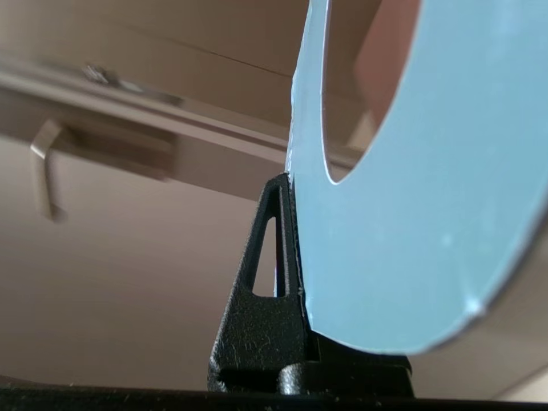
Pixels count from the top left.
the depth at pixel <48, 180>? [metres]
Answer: 0.485 metres
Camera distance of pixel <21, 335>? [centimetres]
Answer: 89.8 centimetres
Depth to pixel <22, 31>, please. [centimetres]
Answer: 48.1 centimetres
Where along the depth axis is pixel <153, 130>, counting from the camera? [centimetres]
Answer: 49.7 centimetres
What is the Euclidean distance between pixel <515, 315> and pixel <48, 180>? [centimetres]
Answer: 84.3 centimetres
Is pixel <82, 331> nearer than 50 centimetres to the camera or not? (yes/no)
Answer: no
